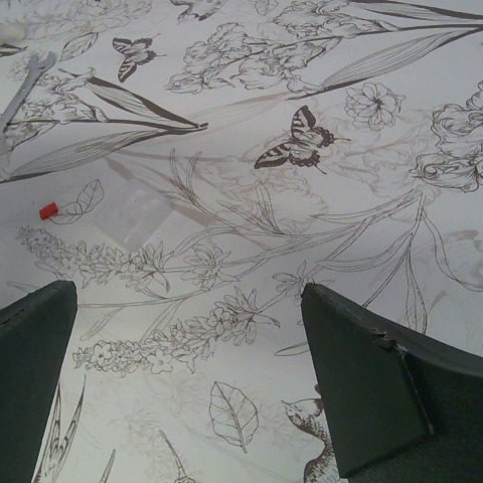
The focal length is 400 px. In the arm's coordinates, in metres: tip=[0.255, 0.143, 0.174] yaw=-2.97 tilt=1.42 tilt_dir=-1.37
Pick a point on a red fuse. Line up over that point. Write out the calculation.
Red fuse: at (48, 210)
Going straight down, the gripper lands at: (238, 383)
Gap right in the picture ≈ -0.186 m
Gap up in the picture ≈ 0.180 m
Picture right, in the arm's axes = (cos(yaw), sin(yaw)) = (cos(-2.97), sin(-2.97)) = (-0.985, -0.171)
Picture up, in the arm's axes = (-sin(yaw), cos(yaw)) = (0.171, -0.985)
Move = gap right × picture right + gap up × picture up = -0.186 × (-0.985, -0.171) + 0.180 × (0.171, -0.985) = (0.214, -0.145) m
Goal = tip + move = (0.255, 0.143) + (0.214, -0.145) = (0.469, -0.002) m
Length of the move = √(0.214² + (-0.145)²) = 0.258 m
Lined up to begin with (within 0.02 m)? 0.258 ≥ 0.02, so no
